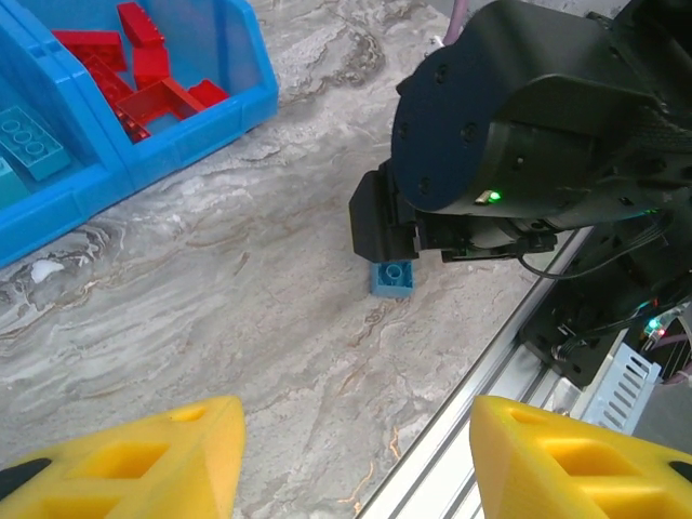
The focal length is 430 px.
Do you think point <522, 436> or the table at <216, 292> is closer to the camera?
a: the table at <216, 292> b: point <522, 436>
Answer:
b
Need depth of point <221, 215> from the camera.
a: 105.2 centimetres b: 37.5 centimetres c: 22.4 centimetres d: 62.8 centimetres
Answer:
b
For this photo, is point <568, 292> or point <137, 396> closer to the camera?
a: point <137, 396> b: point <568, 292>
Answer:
a
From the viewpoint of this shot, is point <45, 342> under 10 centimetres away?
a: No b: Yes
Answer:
a
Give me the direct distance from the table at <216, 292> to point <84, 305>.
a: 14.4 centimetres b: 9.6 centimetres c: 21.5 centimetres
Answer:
b
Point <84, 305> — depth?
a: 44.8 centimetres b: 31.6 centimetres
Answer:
b
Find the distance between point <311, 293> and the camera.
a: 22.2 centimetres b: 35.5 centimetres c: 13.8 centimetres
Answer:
b
